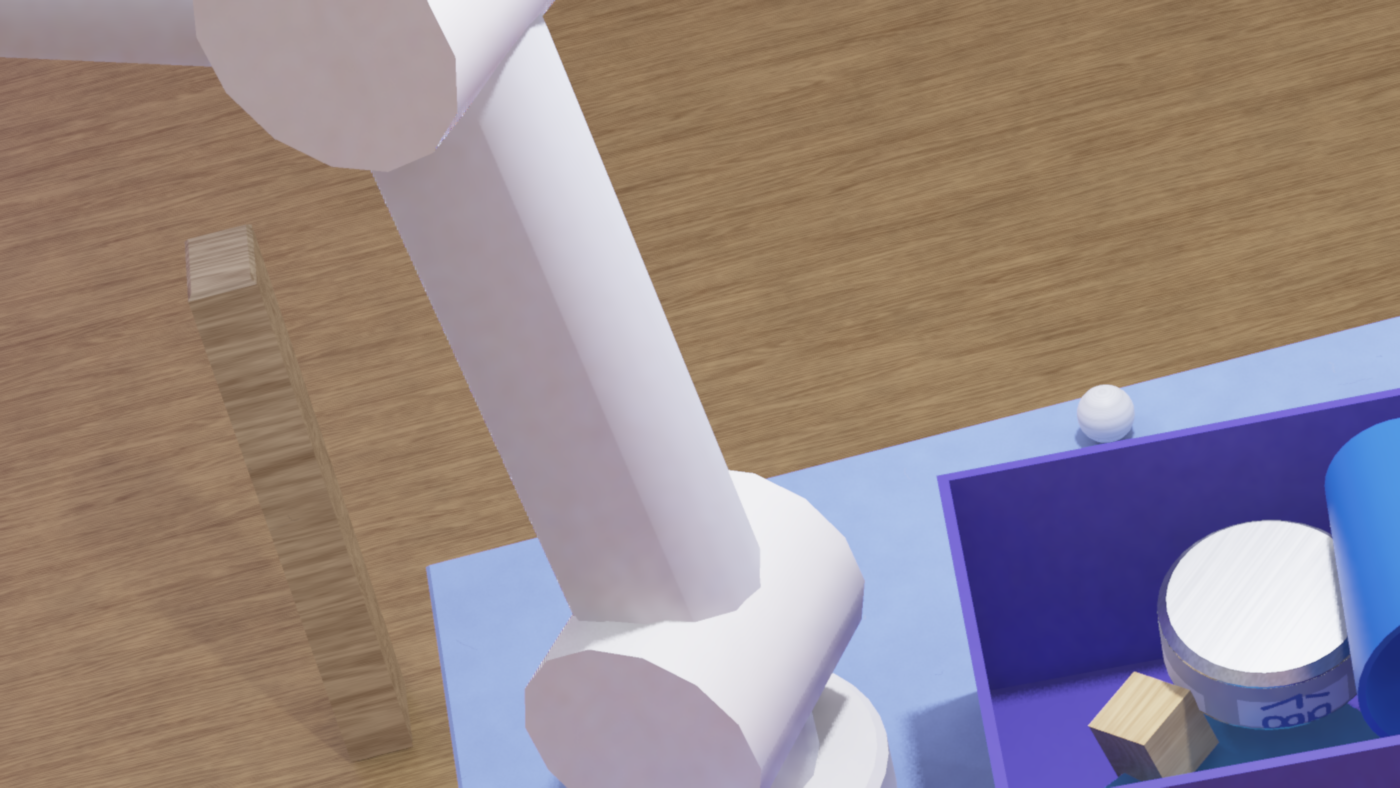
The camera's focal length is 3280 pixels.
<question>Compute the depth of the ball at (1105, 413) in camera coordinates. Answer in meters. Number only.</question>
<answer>1.51</answer>
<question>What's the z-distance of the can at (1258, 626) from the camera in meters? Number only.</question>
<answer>1.28</answer>
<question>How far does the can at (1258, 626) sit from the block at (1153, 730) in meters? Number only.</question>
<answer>0.06</answer>
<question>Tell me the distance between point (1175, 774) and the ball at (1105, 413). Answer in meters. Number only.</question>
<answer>0.26</answer>
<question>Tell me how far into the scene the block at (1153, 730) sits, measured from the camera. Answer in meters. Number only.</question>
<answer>1.28</answer>
